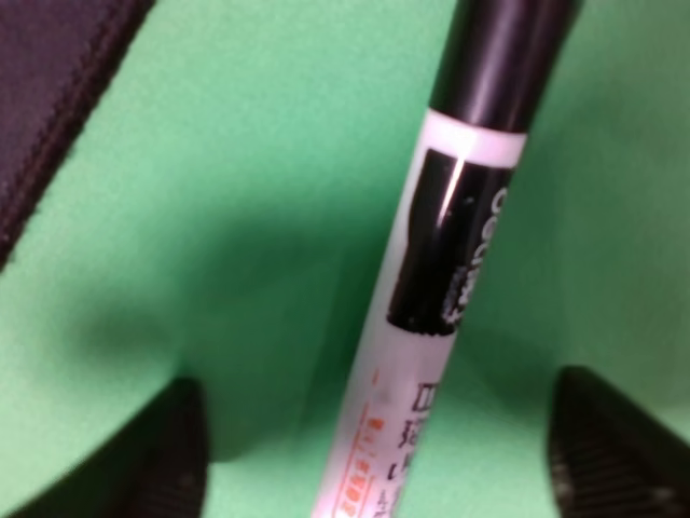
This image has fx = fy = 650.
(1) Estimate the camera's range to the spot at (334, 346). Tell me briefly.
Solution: Roughly 12.2 centimetres.
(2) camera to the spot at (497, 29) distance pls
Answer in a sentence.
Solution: Its depth is about 8.8 centimetres.
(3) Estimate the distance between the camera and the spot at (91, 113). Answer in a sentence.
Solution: Its depth is about 10.3 centimetres.
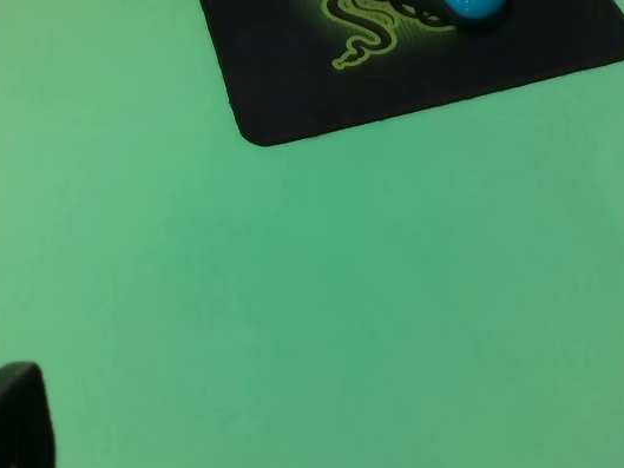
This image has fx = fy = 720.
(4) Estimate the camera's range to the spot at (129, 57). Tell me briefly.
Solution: Roughly 48.0 centimetres.
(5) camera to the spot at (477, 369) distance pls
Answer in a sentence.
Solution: Its depth is about 36.9 centimetres.
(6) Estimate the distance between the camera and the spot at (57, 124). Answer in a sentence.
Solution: Its depth is about 45.0 centimetres.
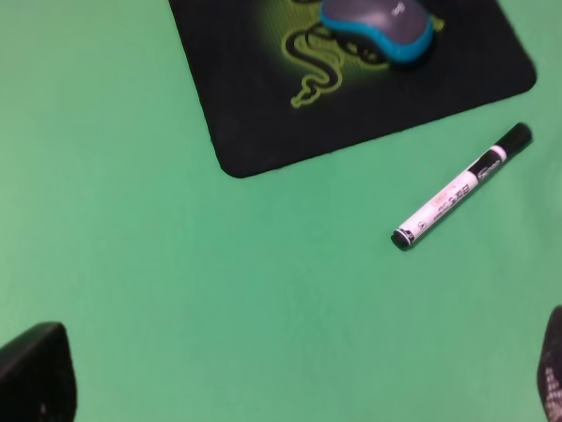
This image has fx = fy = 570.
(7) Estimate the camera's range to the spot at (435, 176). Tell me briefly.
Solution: Roughly 45.8 centimetres.
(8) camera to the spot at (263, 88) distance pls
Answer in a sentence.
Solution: Its depth is about 48.0 centimetres.
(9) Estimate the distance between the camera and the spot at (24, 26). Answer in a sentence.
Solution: Its depth is about 50.1 centimetres.
